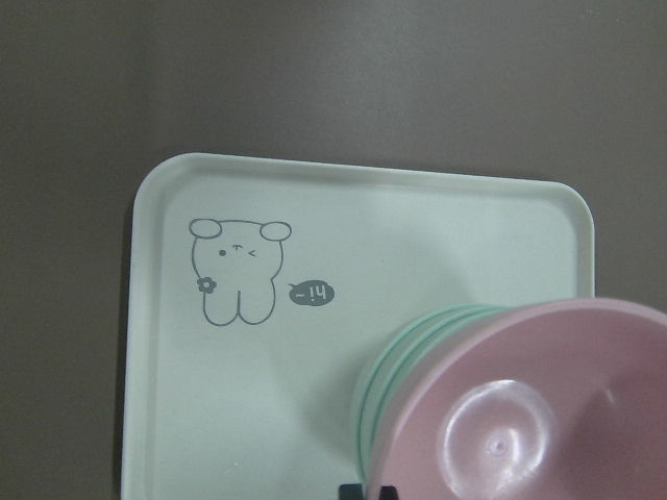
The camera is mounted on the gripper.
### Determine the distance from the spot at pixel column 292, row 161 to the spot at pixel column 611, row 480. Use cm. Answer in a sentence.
The segment joining the spot at pixel column 292, row 161 and the spot at pixel column 611, row 480 has a length of 23.2 centimetres.

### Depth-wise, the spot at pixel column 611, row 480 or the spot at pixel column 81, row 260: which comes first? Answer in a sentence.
Of the two, the spot at pixel column 611, row 480 and the spot at pixel column 81, row 260, the one nearest the camera is the spot at pixel column 611, row 480.

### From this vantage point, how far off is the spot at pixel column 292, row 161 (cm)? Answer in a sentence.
The depth at the spot at pixel column 292, row 161 is 29.4 centimetres.

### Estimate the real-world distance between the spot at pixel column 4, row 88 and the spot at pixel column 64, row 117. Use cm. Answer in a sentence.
As the crow flies, the spot at pixel column 4, row 88 to the spot at pixel column 64, row 117 is 3.2 centimetres.

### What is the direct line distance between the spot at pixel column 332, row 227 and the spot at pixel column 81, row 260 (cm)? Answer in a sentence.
The 3D distance between the spot at pixel column 332, row 227 and the spot at pixel column 81, row 260 comes to 14.4 centimetres.

